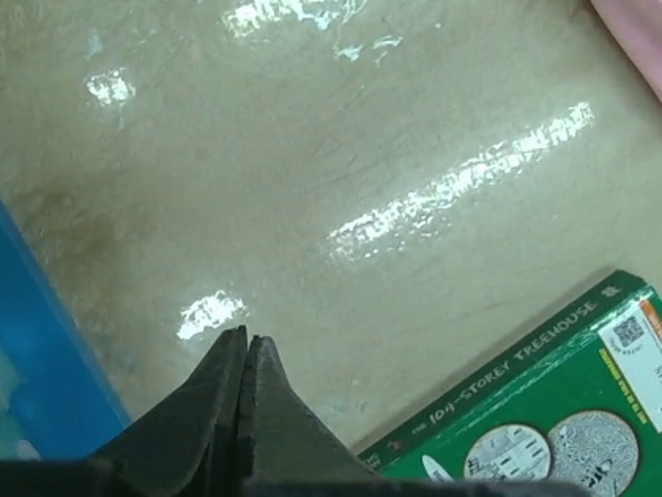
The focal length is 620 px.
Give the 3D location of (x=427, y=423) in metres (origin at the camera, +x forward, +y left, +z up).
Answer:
(0.304, -0.047, -0.085)

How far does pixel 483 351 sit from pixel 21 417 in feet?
0.727

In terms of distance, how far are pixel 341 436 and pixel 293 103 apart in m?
0.165

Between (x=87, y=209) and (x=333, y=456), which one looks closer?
(x=333, y=456)

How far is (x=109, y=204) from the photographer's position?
261 mm

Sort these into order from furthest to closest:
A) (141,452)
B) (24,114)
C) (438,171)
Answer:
(438,171)
(24,114)
(141,452)

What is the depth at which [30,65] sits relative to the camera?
0.242 metres

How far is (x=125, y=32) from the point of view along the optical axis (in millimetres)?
247

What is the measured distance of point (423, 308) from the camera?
0.995 feet

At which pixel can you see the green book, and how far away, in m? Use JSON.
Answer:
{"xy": [587, 412], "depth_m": 0.308}

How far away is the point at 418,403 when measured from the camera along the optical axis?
31.5 centimetres

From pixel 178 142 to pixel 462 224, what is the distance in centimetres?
13.7

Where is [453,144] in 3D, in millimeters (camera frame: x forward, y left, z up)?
(287, -56, 48)

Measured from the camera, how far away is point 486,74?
28.3cm

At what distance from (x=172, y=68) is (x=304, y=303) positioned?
0.397ft

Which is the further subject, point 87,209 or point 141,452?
point 87,209

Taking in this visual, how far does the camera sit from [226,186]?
0.270 meters

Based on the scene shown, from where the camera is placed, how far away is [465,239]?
0.299m

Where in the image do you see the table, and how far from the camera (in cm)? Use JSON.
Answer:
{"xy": [287, 112], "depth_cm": 26.8}
